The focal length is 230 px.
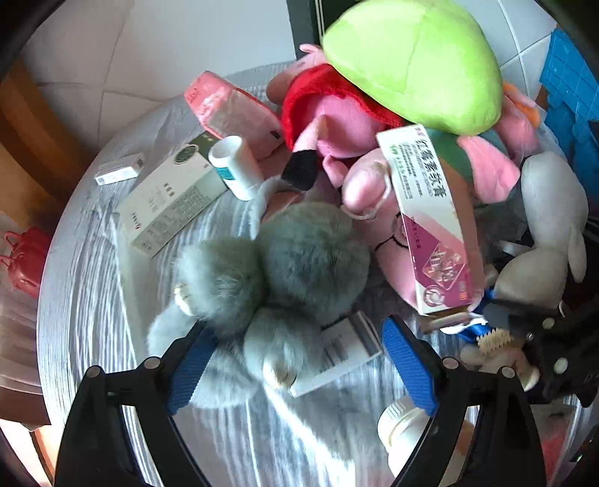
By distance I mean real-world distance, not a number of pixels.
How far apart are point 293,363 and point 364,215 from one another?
0.083 meters

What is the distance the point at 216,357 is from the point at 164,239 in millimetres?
149

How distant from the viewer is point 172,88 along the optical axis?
1.190 ft

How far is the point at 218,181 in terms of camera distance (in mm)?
210

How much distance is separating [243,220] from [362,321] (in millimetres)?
138

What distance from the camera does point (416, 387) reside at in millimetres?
69

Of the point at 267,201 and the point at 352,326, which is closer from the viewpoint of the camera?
the point at 352,326

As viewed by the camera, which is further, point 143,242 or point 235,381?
point 143,242

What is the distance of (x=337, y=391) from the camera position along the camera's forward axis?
14.0cm

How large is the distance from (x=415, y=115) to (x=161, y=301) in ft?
0.851

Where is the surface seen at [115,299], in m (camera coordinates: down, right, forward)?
(0.052, -0.204, 0.192)

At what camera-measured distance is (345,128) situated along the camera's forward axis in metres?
0.153

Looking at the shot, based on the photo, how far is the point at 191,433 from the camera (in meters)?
0.133

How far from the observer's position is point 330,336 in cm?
12.9

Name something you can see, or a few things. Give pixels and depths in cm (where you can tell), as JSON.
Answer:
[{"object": "grey fluffy toy", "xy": [269, 276], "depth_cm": 10.7}, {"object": "white booklet", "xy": [348, 348], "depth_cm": 12.5}, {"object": "green plush", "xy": [411, 60]}]

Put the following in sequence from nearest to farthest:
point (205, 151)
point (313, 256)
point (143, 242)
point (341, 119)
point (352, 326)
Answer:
point (313, 256) < point (352, 326) < point (341, 119) < point (143, 242) < point (205, 151)

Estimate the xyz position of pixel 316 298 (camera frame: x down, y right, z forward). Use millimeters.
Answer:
(20, 8, 103)

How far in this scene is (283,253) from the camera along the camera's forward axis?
10.5 centimetres
